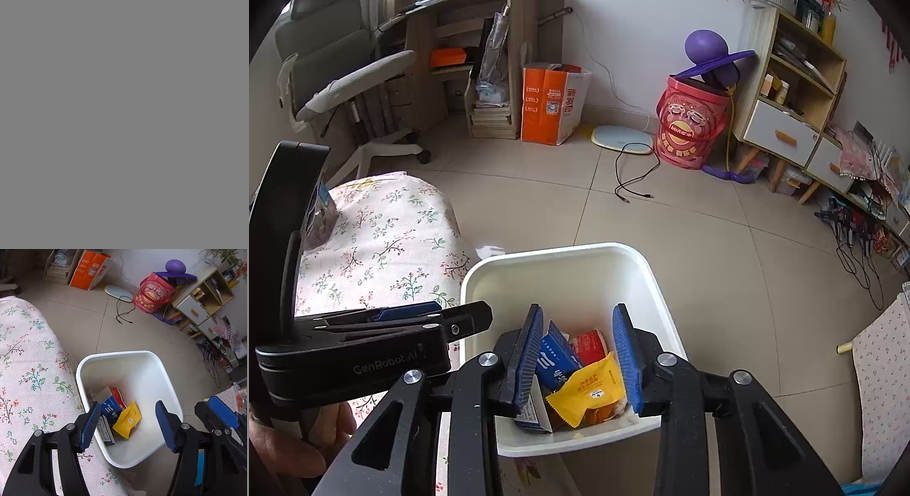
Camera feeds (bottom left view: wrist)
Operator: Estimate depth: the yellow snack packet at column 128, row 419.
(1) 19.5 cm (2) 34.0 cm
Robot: 2
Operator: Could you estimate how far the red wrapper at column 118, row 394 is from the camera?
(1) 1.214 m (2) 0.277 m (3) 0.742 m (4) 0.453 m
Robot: 4
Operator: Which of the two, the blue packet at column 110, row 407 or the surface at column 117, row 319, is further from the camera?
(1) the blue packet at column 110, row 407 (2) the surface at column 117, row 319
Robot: 2
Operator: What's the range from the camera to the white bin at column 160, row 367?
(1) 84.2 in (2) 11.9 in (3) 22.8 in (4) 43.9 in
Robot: 2
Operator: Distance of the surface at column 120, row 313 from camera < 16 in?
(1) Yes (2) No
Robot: 2
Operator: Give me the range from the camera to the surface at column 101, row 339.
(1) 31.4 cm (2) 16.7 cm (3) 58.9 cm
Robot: 3
